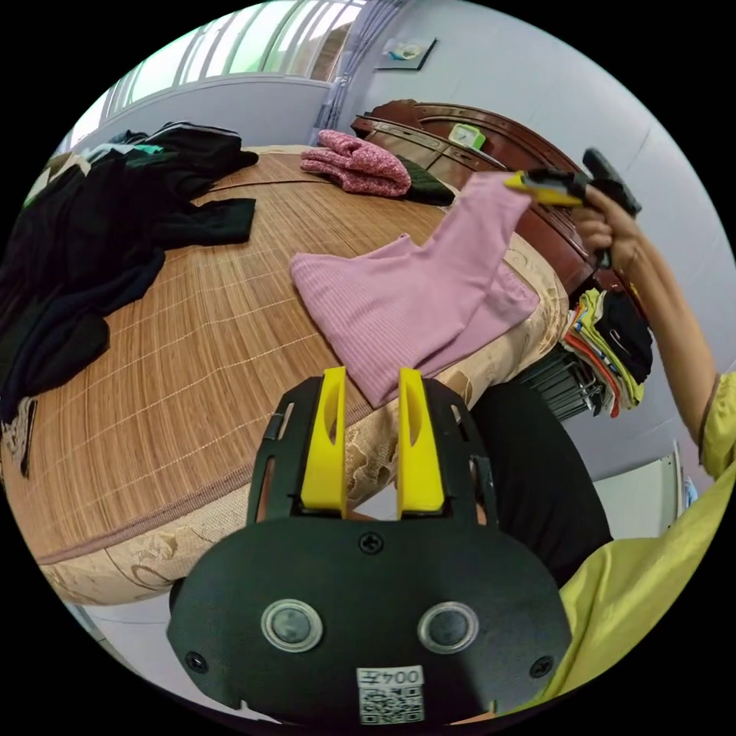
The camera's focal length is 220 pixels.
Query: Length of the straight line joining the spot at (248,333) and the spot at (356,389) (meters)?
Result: 0.191 m
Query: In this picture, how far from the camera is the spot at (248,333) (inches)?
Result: 12.0 in
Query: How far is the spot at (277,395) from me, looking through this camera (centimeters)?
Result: 27.4 cm
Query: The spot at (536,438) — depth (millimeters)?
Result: 323 mm
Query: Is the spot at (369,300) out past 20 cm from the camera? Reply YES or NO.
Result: YES
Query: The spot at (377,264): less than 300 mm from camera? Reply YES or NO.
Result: NO
